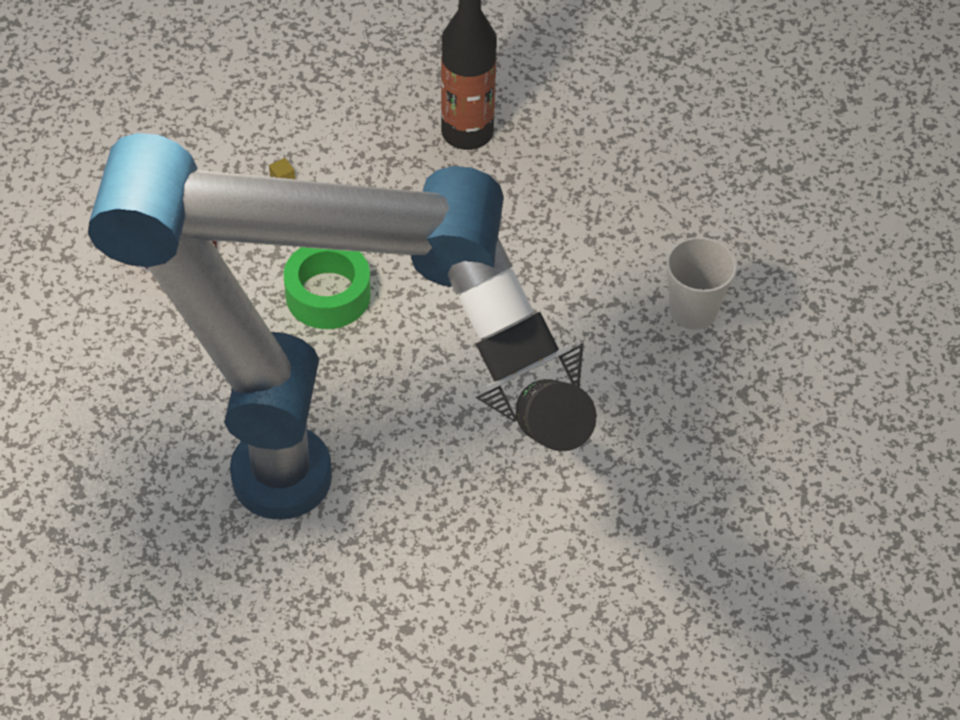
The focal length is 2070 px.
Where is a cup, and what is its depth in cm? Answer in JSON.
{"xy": [698, 280], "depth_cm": 279.4}
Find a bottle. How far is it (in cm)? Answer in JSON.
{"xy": [556, 414], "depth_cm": 227.8}
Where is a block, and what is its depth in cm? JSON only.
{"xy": [282, 169], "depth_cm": 289.5}
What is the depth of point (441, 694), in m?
2.456
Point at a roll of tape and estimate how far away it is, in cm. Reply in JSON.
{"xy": [332, 305], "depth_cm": 273.0}
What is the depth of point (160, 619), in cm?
250.8
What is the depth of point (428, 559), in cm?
256.3
